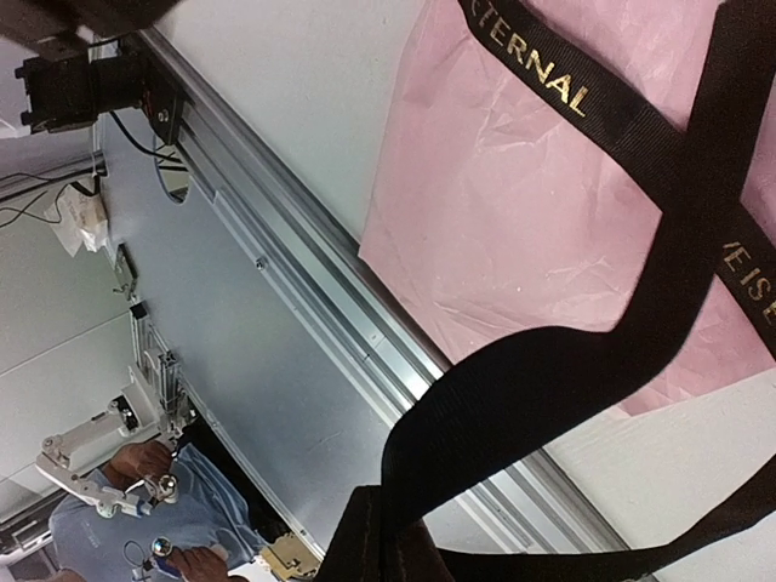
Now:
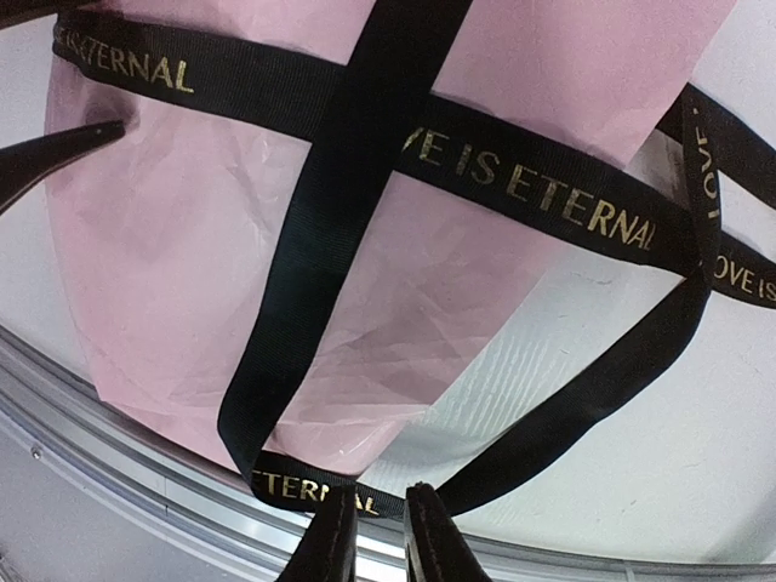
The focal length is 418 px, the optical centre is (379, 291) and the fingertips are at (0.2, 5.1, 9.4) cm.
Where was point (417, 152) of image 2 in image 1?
[726, 255]
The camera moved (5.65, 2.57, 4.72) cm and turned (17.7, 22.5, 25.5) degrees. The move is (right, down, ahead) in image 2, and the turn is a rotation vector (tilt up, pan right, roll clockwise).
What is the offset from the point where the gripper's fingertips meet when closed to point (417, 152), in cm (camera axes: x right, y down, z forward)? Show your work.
In image 1: (726, 255)
Lens distortion: too large to triangulate
Estimated depth ≈ 11.6 cm
Right of the camera = (x - centre x) × depth / focal length = (417 - 379) × 11.6 / 418 = 1.1 cm
Down from the camera = (y - centre y) × depth / focal length = (152 - 291) × 11.6 / 418 = -3.9 cm
From the fingertips = (right, down, depth) - fingertips = (1.1, -3.9, 11.6) - (0.2, 5.1, 9.4) = (0.9, -9.0, 2.2) cm
Between the fingers? no
